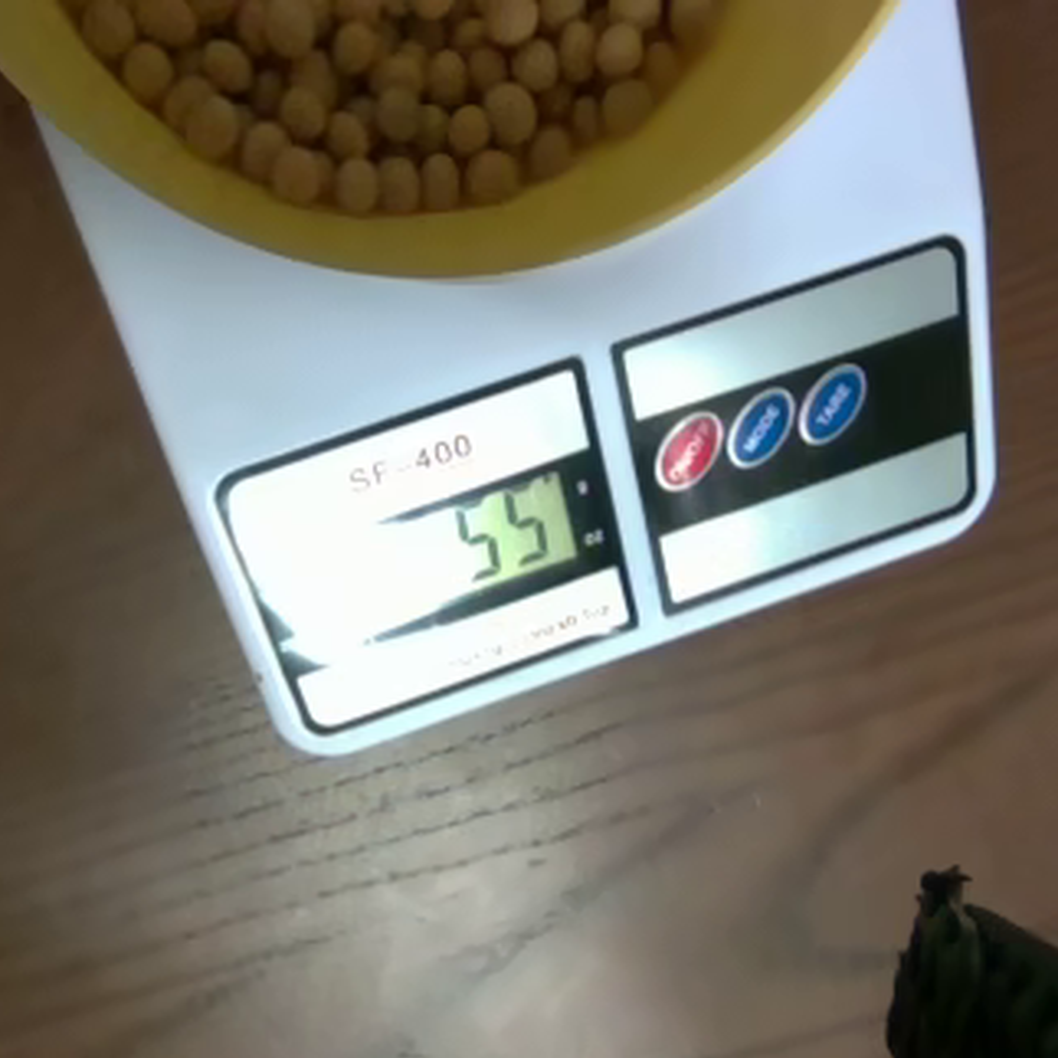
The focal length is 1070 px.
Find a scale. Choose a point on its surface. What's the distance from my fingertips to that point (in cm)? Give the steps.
Where the fingertips would meet: at (392, 966), depth ≈ 9.5 cm
Scale: at (522, 470), depth ≈ 19.2 cm
Forward = object depth - fingertip depth = 19.2 - 9.5 = 9.7 cm
Right of the fingertips ≈ 2.2 cm
Down from the fingertips ≈ -5.5 cm
Distance = √(forward² + right² + down²) = √(9.7² + 2.2² + (-5.5)²) = 11.4 cm
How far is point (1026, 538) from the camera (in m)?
0.234
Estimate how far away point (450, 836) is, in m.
0.235
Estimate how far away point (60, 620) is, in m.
0.209
